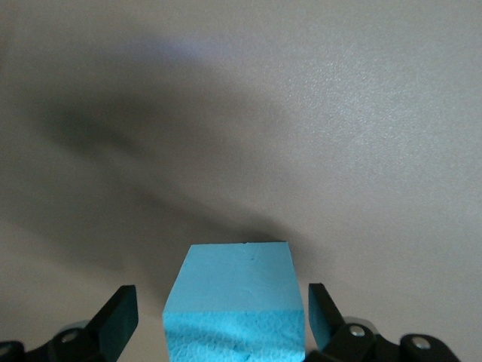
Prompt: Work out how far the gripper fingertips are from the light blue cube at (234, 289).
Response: 37 millimetres

